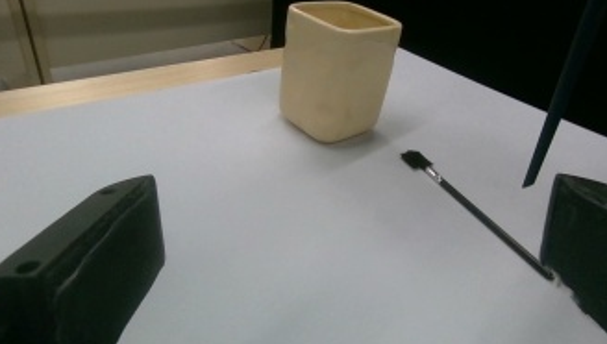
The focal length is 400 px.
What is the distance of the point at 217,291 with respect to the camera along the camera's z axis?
0.235 m

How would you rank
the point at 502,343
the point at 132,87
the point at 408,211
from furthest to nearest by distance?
the point at 132,87 → the point at 408,211 → the point at 502,343

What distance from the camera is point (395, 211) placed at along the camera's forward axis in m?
0.313

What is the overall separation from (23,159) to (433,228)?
315 mm

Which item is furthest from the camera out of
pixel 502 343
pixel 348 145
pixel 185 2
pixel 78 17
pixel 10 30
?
pixel 185 2

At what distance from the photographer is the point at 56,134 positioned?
1.109 feet

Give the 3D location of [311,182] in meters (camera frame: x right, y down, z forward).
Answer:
(0.007, 0.008, 0.330)

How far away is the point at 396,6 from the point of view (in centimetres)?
113.1

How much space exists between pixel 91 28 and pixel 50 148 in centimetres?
126.2

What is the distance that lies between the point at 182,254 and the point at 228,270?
3.2 centimetres

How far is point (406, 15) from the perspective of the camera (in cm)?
111.1

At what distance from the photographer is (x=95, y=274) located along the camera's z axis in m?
0.066

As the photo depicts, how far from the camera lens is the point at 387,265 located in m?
0.267

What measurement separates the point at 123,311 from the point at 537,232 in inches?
12.86

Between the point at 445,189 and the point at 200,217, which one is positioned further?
the point at 445,189

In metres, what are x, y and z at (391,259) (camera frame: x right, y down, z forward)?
(0.060, 0.059, 0.272)

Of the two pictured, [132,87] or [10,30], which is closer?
[132,87]

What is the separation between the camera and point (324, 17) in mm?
383

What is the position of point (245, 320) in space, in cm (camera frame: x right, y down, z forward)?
(-3.2, 8.1, 22.1)

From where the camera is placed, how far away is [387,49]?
0.344 metres

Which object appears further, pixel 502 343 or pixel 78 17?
pixel 78 17

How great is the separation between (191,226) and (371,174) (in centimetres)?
15.9

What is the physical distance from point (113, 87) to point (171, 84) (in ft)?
0.210
